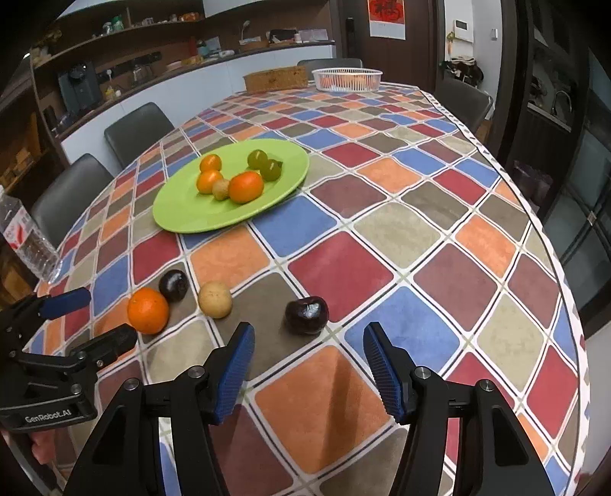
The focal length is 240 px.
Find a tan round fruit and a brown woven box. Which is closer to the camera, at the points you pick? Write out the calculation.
Tan round fruit: pixel (215, 304), depth ≈ 16.0 cm
Brown woven box: pixel (276, 79), depth ≈ 72.2 cm
Comparison: 16.0 < 72.2
Answer: tan round fruit
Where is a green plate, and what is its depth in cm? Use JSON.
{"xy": [180, 214], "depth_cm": 25.1}
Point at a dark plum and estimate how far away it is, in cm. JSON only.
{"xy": [174, 285], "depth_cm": 17.7}
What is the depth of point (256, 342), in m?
0.159
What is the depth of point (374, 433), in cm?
11.4
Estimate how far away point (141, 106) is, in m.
0.765
